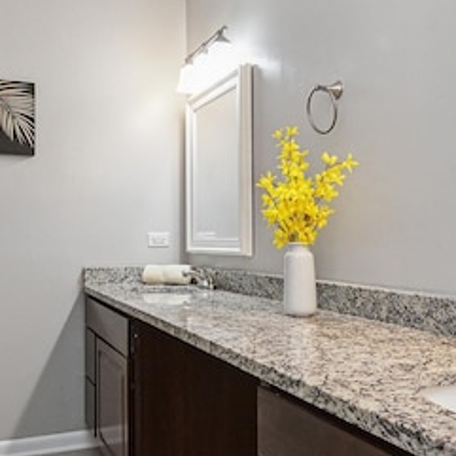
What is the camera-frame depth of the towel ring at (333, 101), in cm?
186.1
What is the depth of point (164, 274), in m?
2.736
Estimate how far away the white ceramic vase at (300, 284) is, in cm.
169.9
